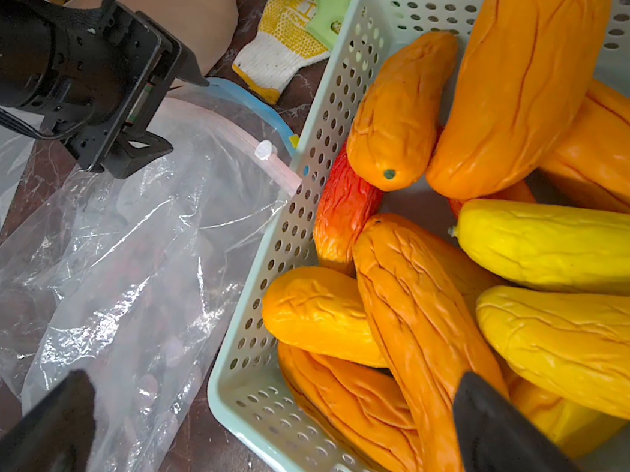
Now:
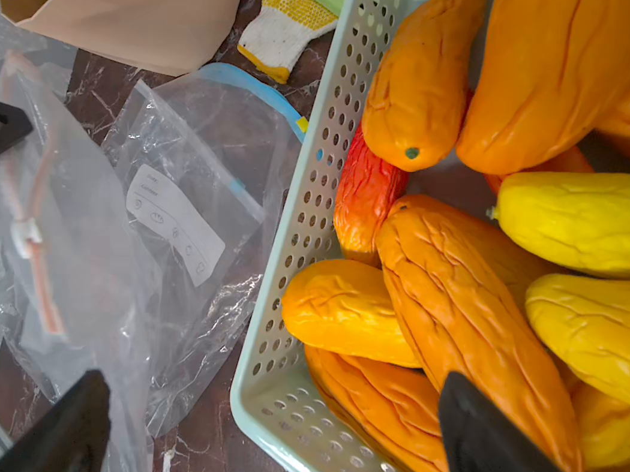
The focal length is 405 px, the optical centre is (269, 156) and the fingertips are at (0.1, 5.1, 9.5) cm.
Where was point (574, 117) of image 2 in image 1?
[523, 156]
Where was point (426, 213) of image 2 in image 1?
[398, 228]
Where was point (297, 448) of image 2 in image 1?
[269, 438]
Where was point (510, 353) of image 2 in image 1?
[462, 349]
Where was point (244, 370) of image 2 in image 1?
[222, 364]
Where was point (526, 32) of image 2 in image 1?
[488, 82]
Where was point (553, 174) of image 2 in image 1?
[504, 201]
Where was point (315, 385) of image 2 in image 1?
[286, 382]
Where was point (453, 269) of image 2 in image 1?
[418, 276]
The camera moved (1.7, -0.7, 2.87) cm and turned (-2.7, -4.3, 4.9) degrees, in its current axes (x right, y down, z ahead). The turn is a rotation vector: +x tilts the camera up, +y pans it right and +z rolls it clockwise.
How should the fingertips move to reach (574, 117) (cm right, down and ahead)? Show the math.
Same point in image 1: (523, 156)
Lens distortion: small
Corrected for the turn = (523, 156) rotated by (2.7, 4.3, -4.9) degrees = (566, 112)
Parallax in x = 566 − 574 = -8 px, too small to triangulate
Depth by eye ≈ 19.1 cm
Right of the camera ≈ 14.5 cm
Down from the camera ≈ -1.7 cm
From the fingertips = (right, down, depth) − fingertips = (14.5, -1.7, 19.1) − (0.1, 5.1, 9.5) = (14.4, -6.8, 9.6) cm
Between the fingers? no
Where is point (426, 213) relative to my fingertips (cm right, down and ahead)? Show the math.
Same point in image 1: (398, 228)
Lens distortion: small, but non-square pixels can throw off triangulation
Depth by eye ≈ 22.3 cm
Right of the camera ≈ 8.7 cm
Down from the camera ≈ 2.9 cm
From the fingertips = (right, down, depth) − fingertips = (8.7, 2.9, 22.3) − (0.1, 5.1, 9.5) = (8.6, -2.2, 12.8) cm
Between the fingers? no
